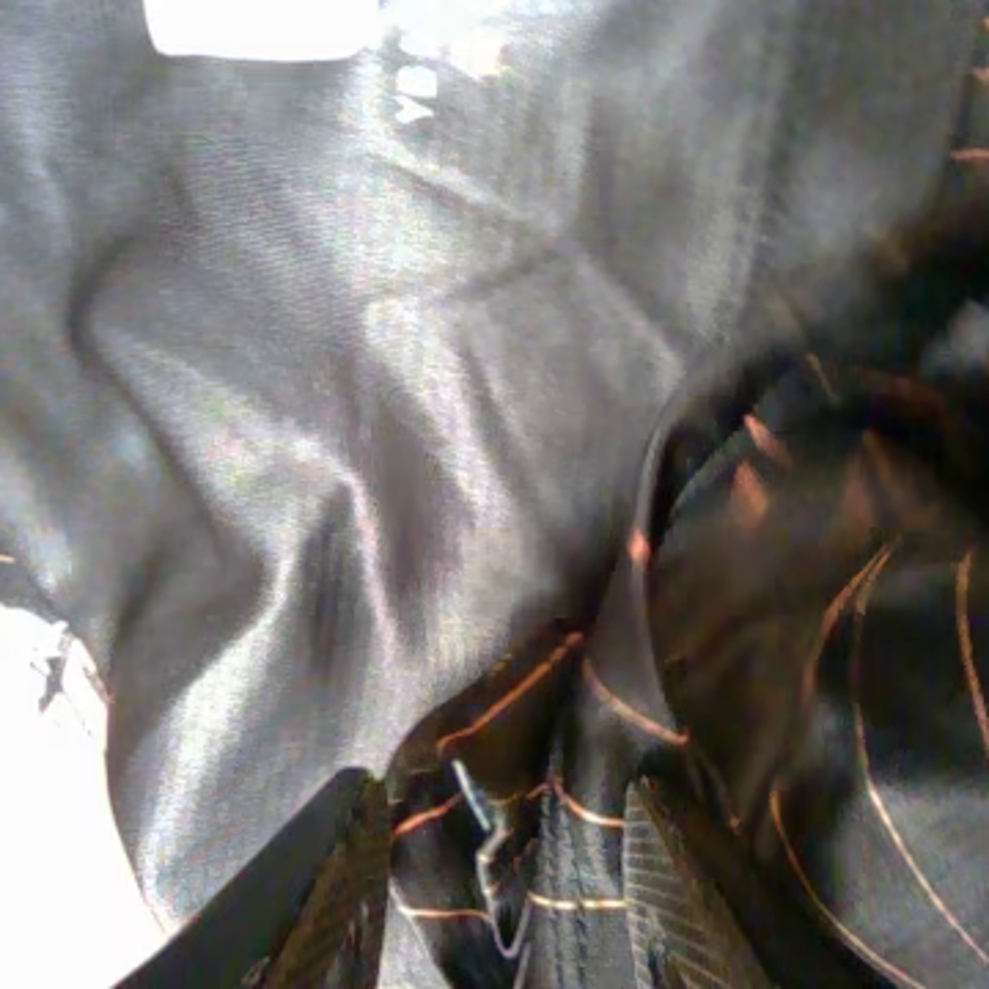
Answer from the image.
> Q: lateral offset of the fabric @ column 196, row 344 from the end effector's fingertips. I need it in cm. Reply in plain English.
Measured sideways from the fingers, the position of the fabric @ column 196, row 344 is 4.5 cm to the left.
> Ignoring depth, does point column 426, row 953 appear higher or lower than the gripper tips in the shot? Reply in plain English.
In the shot, point column 426, row 953 appears lower than the gripper tips.
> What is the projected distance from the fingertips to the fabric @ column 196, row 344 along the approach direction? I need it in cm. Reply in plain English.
The fingertips would draw level with the fabric @ column 196, row 344 after a forward move of 5.5 cm.
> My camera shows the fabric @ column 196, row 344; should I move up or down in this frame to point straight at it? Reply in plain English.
Going by the hand-eye camera, the hand must shift toward the fabric @ column 196, row 344 up.
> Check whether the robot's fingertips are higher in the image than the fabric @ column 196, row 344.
No.
